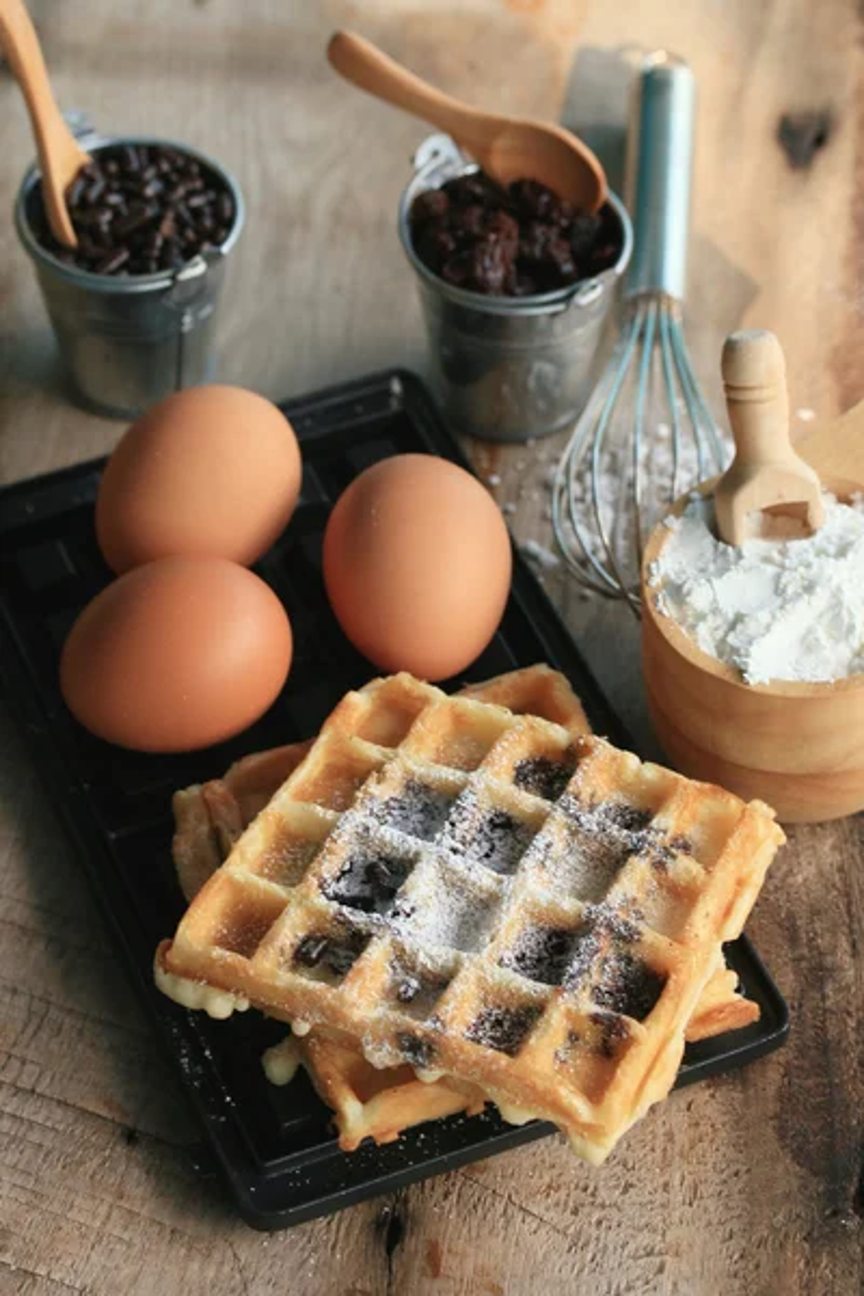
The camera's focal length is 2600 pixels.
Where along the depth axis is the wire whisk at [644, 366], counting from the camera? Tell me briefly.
Close to 30.4 inches.
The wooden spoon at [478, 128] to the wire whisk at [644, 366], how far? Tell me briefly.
Somewhere around 3.4 inches.
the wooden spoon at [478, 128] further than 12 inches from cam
yep
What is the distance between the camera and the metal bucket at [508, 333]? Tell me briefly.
28.9 inches or so.
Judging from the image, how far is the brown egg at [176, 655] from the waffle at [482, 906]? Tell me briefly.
About 3.9 inches apart.
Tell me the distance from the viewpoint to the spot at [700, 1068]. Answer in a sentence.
The camera is 24.4 inches from the spot at [700, 1068].
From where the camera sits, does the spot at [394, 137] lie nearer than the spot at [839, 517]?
nope
